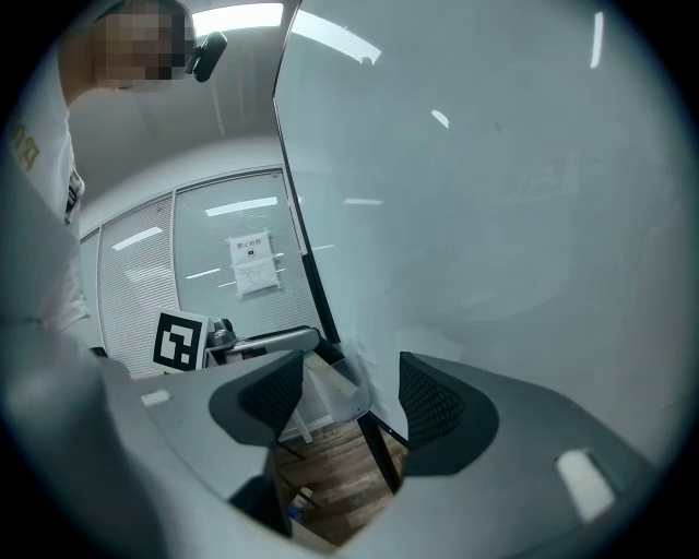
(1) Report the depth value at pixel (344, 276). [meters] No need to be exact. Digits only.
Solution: 0.20
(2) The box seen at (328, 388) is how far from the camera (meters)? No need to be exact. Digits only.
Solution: 0.19
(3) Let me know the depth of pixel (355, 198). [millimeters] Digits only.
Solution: 144
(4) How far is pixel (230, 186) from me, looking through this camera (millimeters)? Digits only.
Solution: 1183
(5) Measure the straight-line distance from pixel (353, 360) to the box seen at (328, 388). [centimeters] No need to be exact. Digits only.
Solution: 5
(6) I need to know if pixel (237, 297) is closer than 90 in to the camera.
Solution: yes
